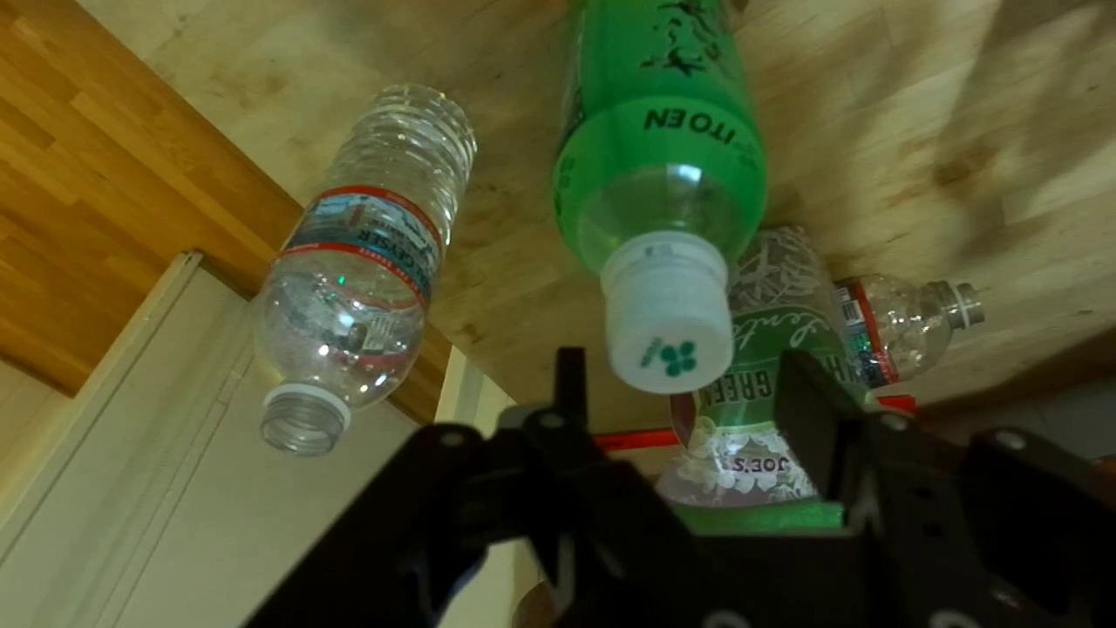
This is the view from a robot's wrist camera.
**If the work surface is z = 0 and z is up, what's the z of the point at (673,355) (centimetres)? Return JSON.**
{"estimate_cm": 21.4}

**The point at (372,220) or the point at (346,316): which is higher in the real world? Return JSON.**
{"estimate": "point at (346,316)"}

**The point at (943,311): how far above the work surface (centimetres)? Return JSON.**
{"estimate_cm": 3.3}

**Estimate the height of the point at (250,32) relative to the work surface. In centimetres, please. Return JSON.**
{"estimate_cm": 0.0}

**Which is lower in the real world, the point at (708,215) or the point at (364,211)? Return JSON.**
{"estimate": "point at (364,211)"}

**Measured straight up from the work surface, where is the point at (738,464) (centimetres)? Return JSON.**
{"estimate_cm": 15.9}

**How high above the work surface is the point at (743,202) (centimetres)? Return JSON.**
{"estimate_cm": 16.5}

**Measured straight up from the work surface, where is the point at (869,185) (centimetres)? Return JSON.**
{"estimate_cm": 0.0}

